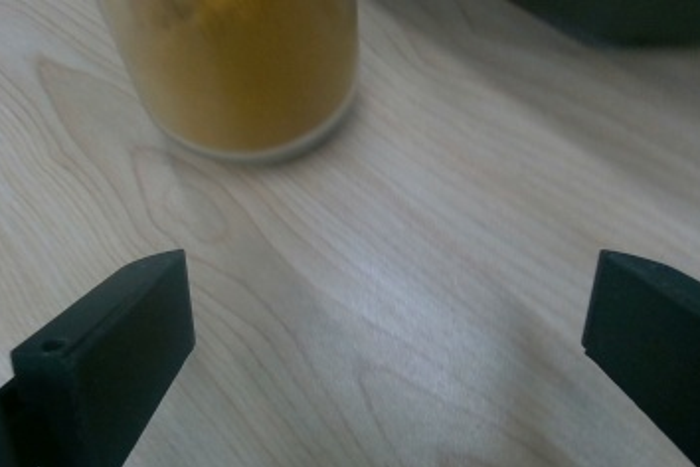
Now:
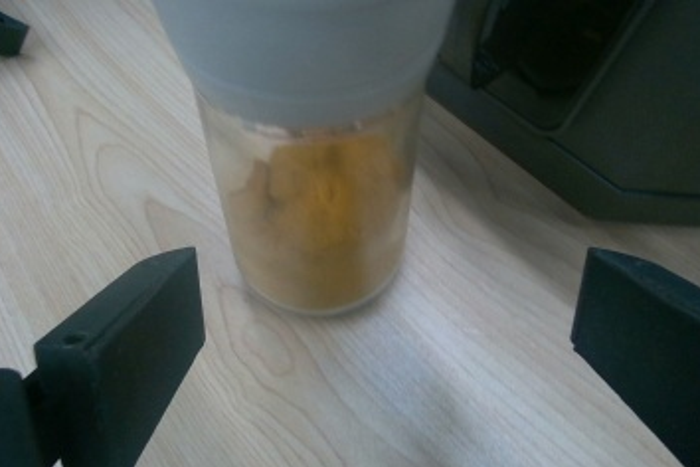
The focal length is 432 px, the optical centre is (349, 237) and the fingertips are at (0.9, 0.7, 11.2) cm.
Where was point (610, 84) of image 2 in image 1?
out of view
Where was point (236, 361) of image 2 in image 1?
[153, 230]
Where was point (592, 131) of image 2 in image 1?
out of view
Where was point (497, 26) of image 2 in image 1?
out of view
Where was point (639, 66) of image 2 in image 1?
out of view
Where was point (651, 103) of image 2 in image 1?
out of view
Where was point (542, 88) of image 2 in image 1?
out of view
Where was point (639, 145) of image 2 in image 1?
out of view
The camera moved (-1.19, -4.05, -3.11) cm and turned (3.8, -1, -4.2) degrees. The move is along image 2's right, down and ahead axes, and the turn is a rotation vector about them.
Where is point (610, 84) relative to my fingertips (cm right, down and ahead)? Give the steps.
Same point in image 1: out of view, so can't triangulate
Depth ≈ 12.8 cm
Right of the camera = (x - centre x) * depth / focal length = (610 - 349) * 12.8 / 432 = 7.7 cm
Down from the camera = (y - centre y) * depth / focal length = (84 - 237) * 12.8 / 432 = -4.5 cm
Offset = (right, down, depth) - fingertips = (7.7, -4.5, 12.8) - (0.9, 0.7, 11.2) = (6.8, -5.2, 1.6) cm
If I closed now, would that point be between the fingertips? no
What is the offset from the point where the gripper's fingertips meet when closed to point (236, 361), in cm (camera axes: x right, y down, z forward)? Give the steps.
Same point in image 1: (153, 230)
Lens distortion: small
Corrected for the turn = (153, 230) rotated by (-3.8, 1, 4.2) degrees = (162, 245)
Shift in y = 245 - 361 = -116 px
Pixels from centre = 245 - 237 = 8 px
Depth = (focal length * move down - pixels from centre * move ahead) / shift = (432 * (-4.05) - 8 * (-3.11)) / (-116) = (-1749.6 - (-24.88)) / (-116) = -1724.72 / (-116) = 14.9 cm
Right of the camera = (x - centre x) * depth / focal length = (236 - 349) * 14.9 / 432 = -3.9 cm
Down from the camera = (y - centre y) * depth / focal length = (361 - 237) * 14.9 / 432 = 4.3 cm
Offset = (right, down, depth) - fingertips = (-3.9, 4.3, 14.9) - (0.9, 0.7, 11.2) = (-4.8, 3.6, 3.7) cm
If I closed now, would that point be between the fingertips? no
